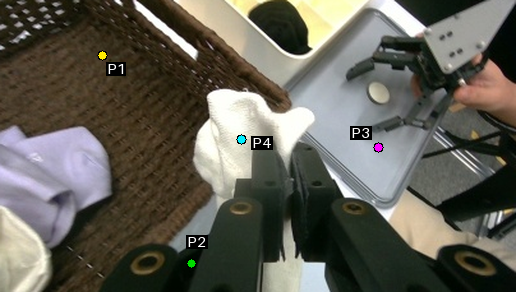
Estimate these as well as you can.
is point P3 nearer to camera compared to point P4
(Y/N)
N
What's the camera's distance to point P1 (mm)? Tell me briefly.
I'd say 305 mm.
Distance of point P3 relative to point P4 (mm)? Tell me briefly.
They're about 300 mm apart.
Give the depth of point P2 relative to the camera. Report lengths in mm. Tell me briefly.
It's roughly 66 mm from the lens.
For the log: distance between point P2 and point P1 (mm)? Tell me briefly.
I get 313 mm.
